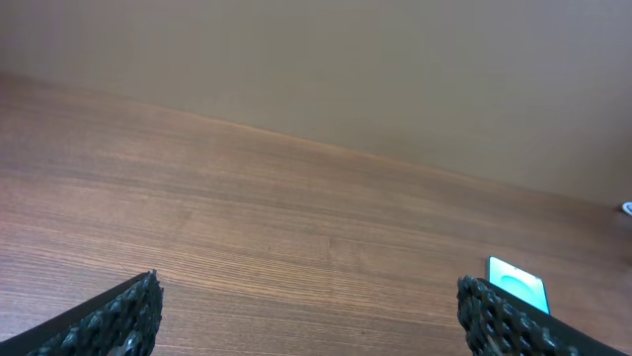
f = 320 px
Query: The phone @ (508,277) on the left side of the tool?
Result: No
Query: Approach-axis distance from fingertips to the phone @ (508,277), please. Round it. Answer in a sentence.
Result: The forward offset of the phone @ (508,277) from the gripper's fingertips along the tool axis is 23 cm.
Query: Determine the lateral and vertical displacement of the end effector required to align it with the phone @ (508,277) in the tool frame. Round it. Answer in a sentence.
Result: In the gripper's frame, pointing the fingers straight at the phone @ (508,277) calls for a shift of 24 cm right and 21 cm down.
